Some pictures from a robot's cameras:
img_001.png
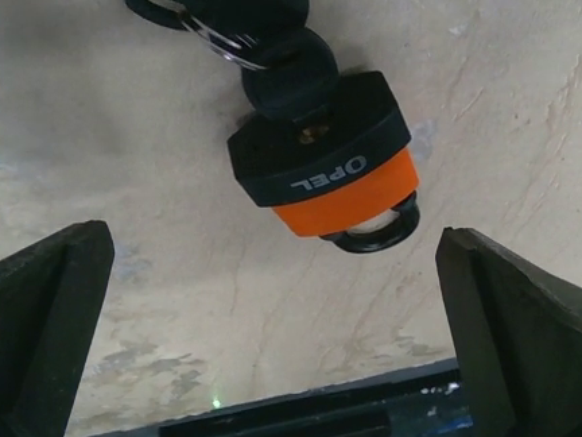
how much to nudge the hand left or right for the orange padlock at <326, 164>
Right 13 mm.
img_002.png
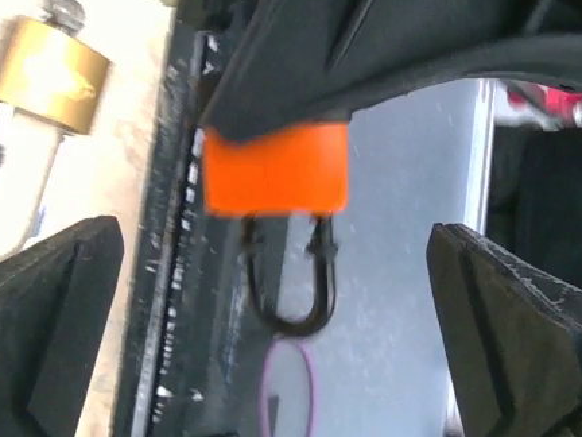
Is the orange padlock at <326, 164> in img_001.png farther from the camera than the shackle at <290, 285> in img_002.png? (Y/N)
N.
